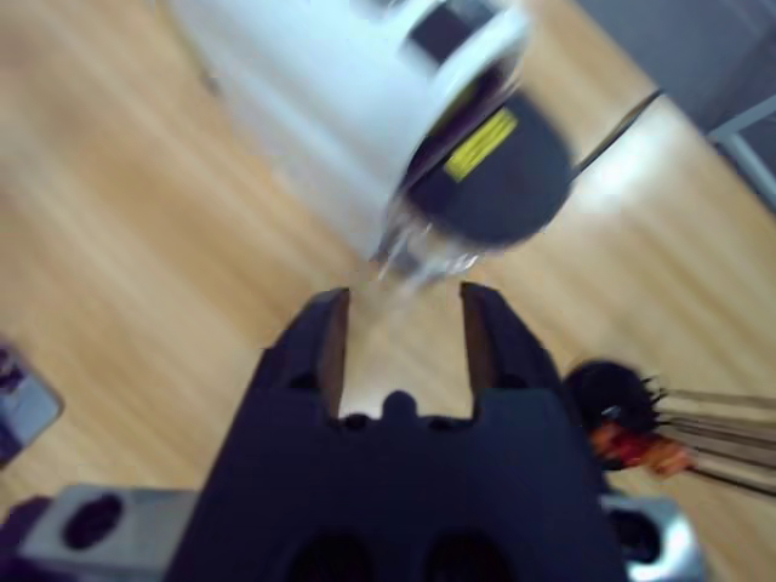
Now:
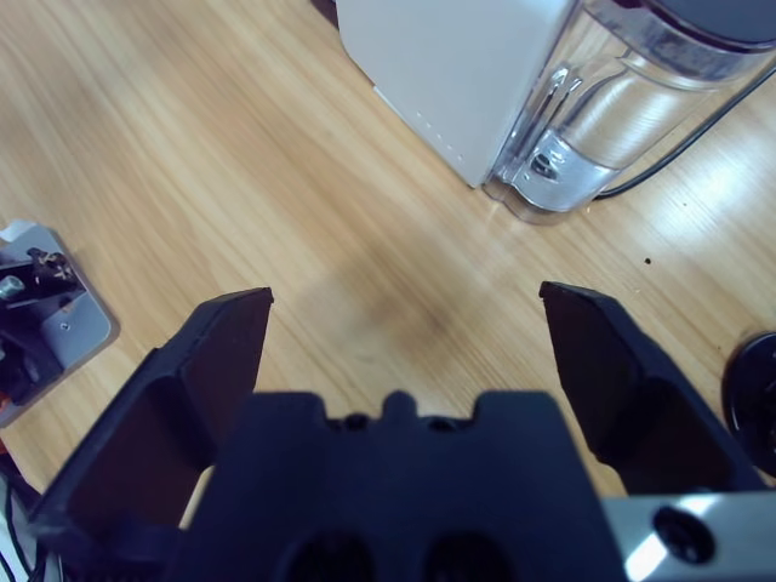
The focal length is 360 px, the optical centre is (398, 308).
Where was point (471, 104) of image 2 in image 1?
[346, 216]
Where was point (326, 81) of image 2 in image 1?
[230, 165]
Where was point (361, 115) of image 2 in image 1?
[265, 197]
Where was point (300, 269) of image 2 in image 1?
[220, 341]
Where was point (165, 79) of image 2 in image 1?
[75, 167]
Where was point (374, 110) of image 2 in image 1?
[275, 192]
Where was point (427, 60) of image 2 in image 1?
[309, 178]
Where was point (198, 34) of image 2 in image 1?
[102, 119]
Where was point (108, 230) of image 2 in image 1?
[41, 319]
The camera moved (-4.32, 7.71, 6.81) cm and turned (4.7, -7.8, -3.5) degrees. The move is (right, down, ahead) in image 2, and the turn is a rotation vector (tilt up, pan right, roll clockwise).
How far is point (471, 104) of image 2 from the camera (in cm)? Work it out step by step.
In image 1: (346, 216)
Lens distortion: small
With the camera's turn undone = (346, 216) rotated by (-4.7, 7.8, 3.5) degrees = (400, 246)
Parallax in y = 246 - 104 = 142 px
Pixels from centre = 246 - 308 = -62 px
Depth = (focal length × move down - pixels from centre × move ahead) / parallax = (360 × 7.71 - (-62) × 6.81) / 142 = (2775.6 - (-422.22)) / 142 = 3197.82 / 142 = 22.5 cm
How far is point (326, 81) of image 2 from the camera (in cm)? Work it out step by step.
In image 1: (230, 165)
Lens distortion: small
With the camera's turn undone = (230, 165) rotated by (-4.7, 7.8, 3.5) degrees = (298, 197)
Parallax in y = 197 - 81 = 116 px
Pixels from centre = 197 - 308 = -111 px
Depth = (focal length × move down - pixels from centre × move ahead) / parallax = (360 × 7.71 - (-111) × 6.81) / 116 = (2775.6 - (-755.91)) / 116 = 3531.51 / 116 = 30.4 cm
